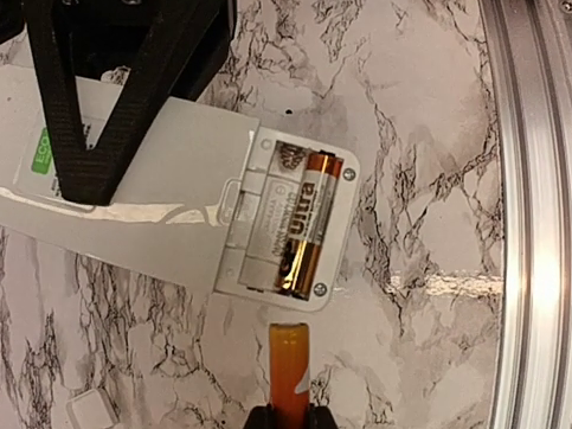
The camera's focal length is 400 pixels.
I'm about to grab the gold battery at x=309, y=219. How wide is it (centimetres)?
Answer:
around 1.1 centimetres
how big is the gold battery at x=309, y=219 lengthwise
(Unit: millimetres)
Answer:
around 44 millimetres
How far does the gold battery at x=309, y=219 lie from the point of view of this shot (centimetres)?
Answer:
around 11.9 centimetres
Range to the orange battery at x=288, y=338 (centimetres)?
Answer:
around 9.3 centimetres
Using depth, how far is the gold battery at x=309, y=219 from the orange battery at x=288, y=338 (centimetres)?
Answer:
around 3.9 centimetres
